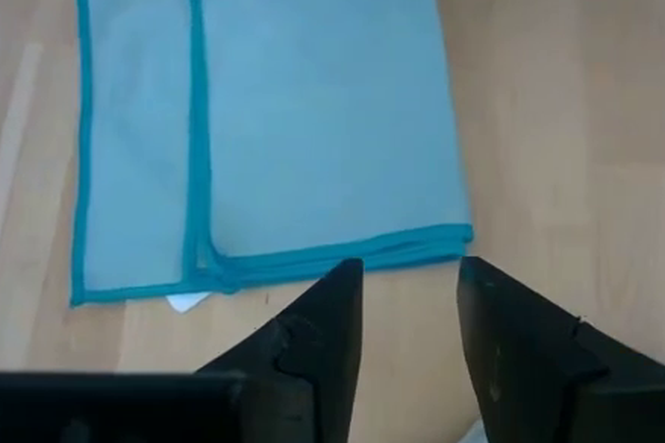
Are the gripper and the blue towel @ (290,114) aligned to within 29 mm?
no
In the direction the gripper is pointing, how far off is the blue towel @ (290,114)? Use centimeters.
18
